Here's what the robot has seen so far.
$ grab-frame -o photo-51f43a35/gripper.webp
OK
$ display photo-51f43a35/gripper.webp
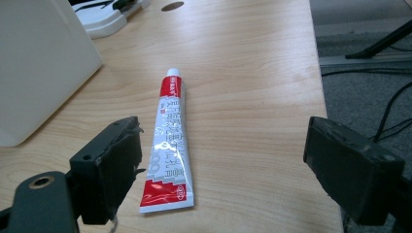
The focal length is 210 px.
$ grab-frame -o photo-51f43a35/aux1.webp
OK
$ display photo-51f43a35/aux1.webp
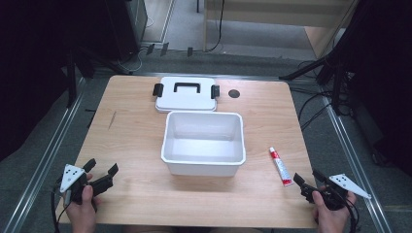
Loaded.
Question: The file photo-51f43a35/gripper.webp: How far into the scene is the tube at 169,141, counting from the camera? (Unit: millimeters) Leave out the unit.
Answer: 150

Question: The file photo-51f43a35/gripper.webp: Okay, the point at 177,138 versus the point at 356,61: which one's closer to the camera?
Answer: point at 177,138

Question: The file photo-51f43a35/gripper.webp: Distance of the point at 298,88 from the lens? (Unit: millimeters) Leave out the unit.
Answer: 175

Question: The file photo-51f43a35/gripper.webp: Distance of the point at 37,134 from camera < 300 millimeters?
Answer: yes

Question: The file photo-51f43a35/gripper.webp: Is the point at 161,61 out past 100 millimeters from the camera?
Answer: yes

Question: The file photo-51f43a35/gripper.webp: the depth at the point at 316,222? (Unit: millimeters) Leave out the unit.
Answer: 104

